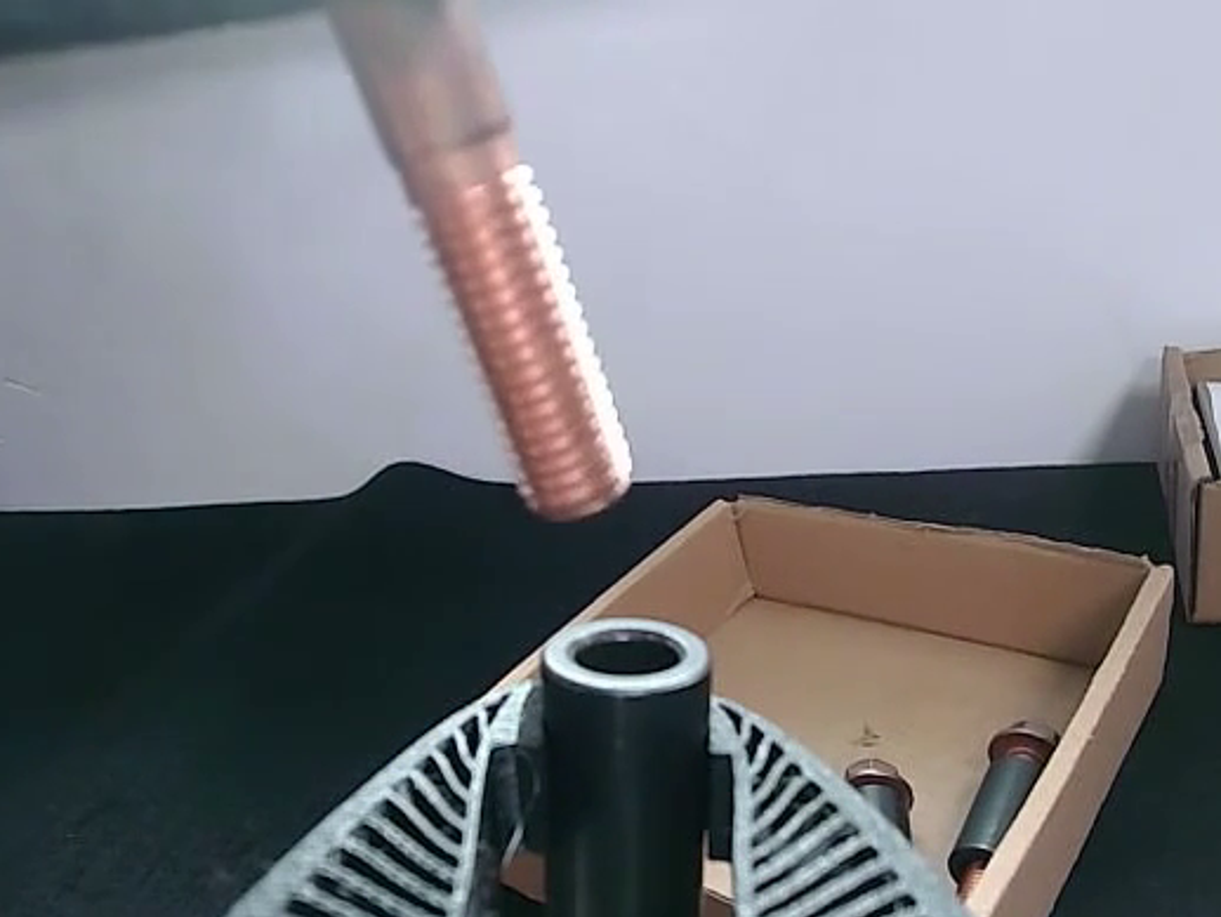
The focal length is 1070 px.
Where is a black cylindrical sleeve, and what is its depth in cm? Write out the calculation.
Pixel: (625, 826)
Edge pixels: (543, 796), (710, 796)
Apparent span = 710 - 543 = 167 px
Real span ≈ 2.0 cm
Distance from the camera = focal length * real span / apparent span = 1070 * 2.0 / 167 = 12.8 cm
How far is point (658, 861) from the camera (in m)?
0.125
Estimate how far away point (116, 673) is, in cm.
46.0
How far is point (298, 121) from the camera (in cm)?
47.3
